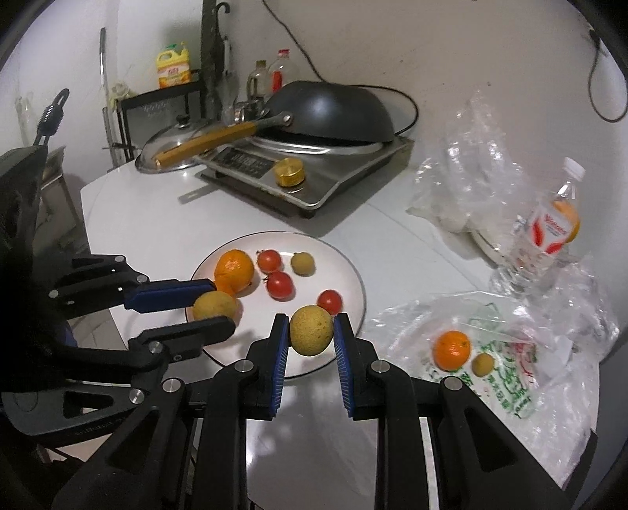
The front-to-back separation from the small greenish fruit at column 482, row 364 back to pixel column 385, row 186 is 28.9 cm.
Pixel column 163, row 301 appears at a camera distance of 12.4 cm.
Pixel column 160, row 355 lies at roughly 8.9 cm from the camera.
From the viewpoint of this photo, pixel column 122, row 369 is 7.3 cm away.
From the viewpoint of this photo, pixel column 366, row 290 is 27.6 cm away.
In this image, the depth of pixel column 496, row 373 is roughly 19.1 cm.
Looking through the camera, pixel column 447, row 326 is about 22.3 cm away.
